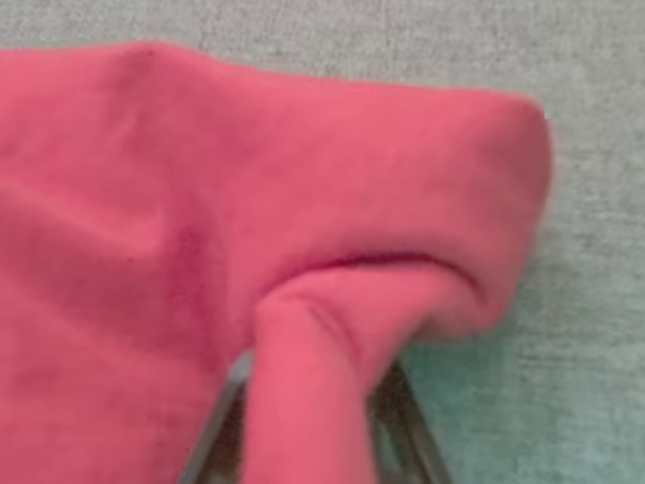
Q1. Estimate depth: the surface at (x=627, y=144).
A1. 13.3 centimeters, roughly.

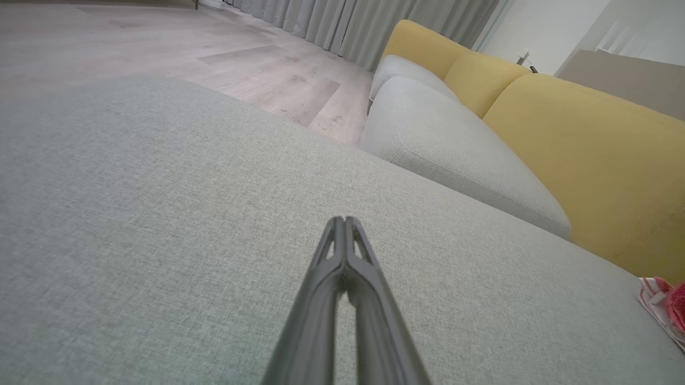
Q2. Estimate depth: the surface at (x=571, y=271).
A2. 32.5 centimeters, roughly.

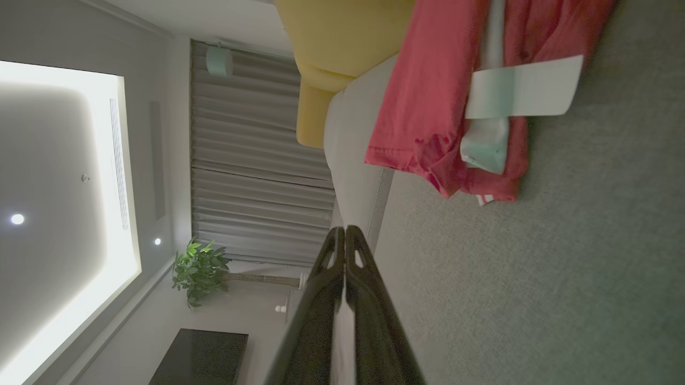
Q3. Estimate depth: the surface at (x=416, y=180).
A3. 29.2 centimeters, roughly.

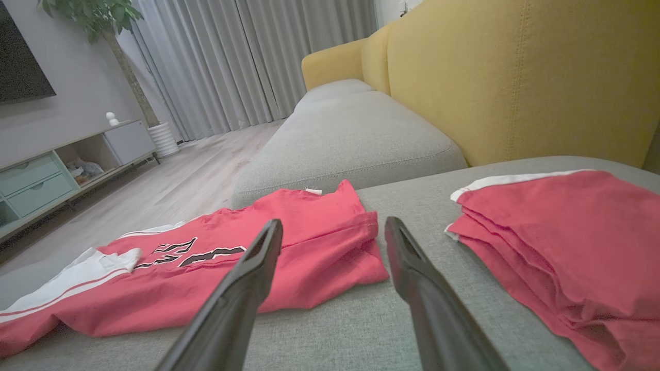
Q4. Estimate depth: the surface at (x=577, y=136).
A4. 42.5 centimeters, roughly.

